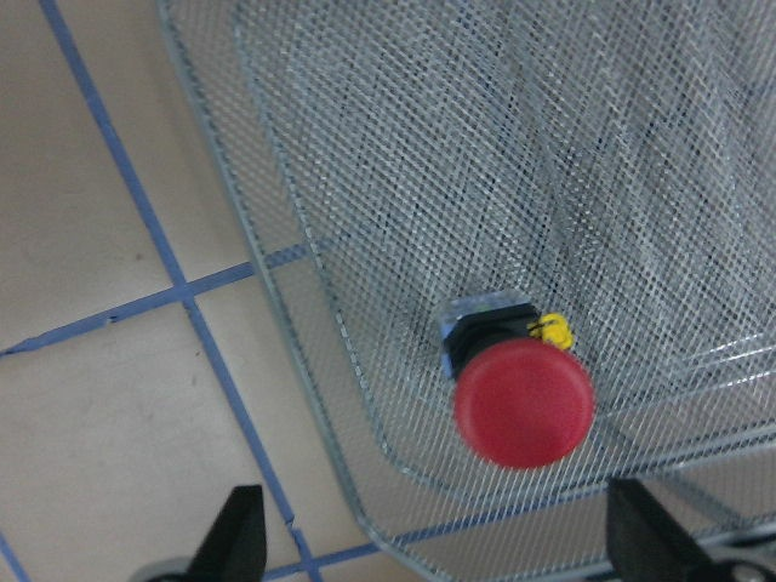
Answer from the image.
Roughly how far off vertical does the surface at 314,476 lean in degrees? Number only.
90
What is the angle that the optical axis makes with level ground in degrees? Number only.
74
